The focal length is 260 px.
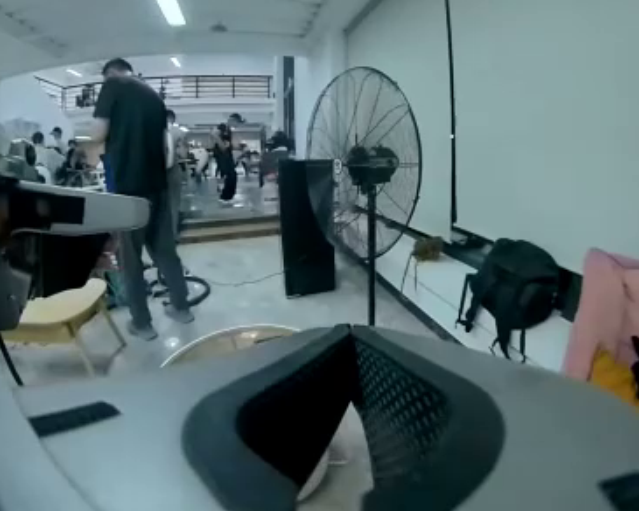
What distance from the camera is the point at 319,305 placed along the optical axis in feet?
7.069

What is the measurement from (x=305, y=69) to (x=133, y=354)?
4.692 meters

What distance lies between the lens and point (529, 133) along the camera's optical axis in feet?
3.070

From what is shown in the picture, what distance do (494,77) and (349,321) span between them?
181.9 cm

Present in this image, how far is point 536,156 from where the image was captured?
93.4cm

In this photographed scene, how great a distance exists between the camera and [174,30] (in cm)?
293.1

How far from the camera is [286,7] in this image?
258.5cm

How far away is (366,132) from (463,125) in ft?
2.636

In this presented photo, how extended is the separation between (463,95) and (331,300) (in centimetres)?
180.6

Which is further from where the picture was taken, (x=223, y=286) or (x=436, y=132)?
(x=223, y=286)

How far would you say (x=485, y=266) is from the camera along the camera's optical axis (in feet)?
3.899

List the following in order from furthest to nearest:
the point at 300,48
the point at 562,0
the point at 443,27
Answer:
the point at 300,48 → the point at 443,27 → the point at 562,0

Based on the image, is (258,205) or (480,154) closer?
(480,154)

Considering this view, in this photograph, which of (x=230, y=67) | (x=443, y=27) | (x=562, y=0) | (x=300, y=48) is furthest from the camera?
(x=230, y=67)

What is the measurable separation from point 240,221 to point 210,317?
2.365m

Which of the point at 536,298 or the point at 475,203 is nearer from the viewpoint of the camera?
the point at 536,298

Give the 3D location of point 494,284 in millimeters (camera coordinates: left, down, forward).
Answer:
(-804, 166, 1096)

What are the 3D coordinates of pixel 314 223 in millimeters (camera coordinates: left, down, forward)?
(43, -250, 2061)

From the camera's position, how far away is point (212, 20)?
108.35 inches

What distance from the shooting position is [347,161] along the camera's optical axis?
3.630ft

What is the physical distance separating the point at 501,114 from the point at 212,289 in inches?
102.48

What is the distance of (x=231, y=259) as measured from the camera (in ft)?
10.156

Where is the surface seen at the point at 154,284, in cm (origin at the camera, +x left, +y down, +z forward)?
(155.6, 32.1, 240.3)
